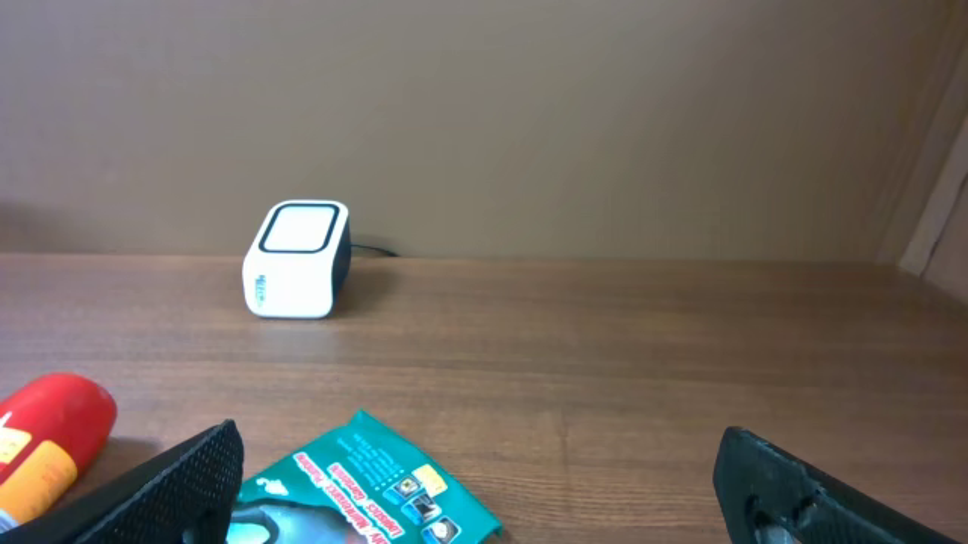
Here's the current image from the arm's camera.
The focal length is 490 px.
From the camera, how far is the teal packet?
28.3 cm
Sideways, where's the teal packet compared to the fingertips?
7.1 cm left
